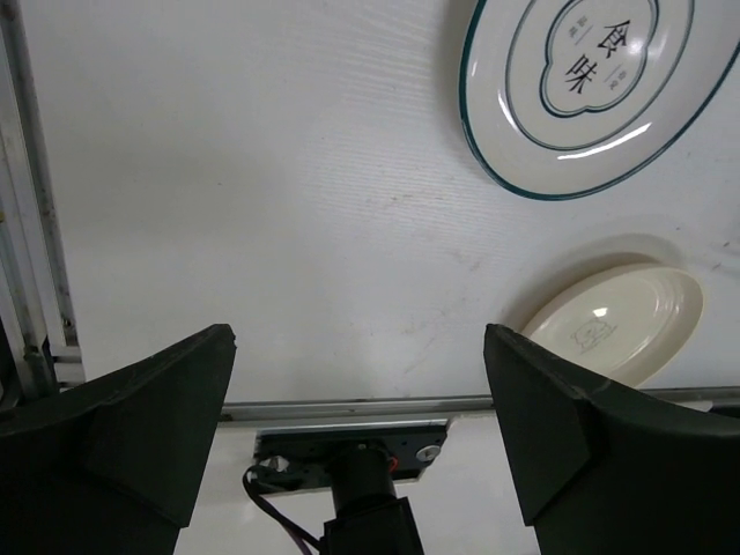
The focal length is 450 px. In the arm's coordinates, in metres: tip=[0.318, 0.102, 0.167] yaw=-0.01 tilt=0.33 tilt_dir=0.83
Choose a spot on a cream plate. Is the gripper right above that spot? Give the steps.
Cream plate: at (579, 89)
Going straight down, the gripper lands at: (305, 159)
Error right in the picture ≈ 0.171 m
Error up in the picture ≈ 0.031 m
Picture right, in the arm's axes = (cos(yaw), sin(yaw)) = (cos(-0.01), sin(-0.01)) = (1.000, -0.010)
Picture up, in the arm's axes = (-sin(yaw), cos(yaw)) = (0.010, 1.000)
Move = error right × picture right + error up × picture up = 0.171 × (1.000, -0.010) + 0.031 × (0.010, 1.000) = (0.171, 0.029) m
New position = tip + move = (0.318, 0.102) + (0.171, 0.029) = (0.489, 0.131) m
Distance to move = √(0.171² + 0.029²) = 0.173 m
Lined up (within 0.02 m)? 0.173 ≥ 0.02, so no
